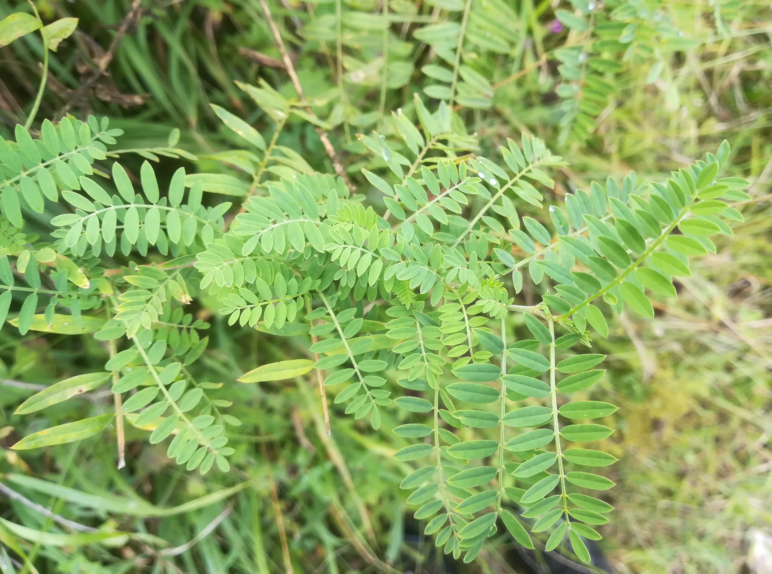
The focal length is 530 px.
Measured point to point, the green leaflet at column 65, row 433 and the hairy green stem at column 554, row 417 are 23.8 centimetres apart.
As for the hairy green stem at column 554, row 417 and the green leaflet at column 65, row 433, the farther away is the green leaflet.
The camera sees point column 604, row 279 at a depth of 21.2 centimetres.
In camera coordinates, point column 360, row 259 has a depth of 22.3 centimetres.
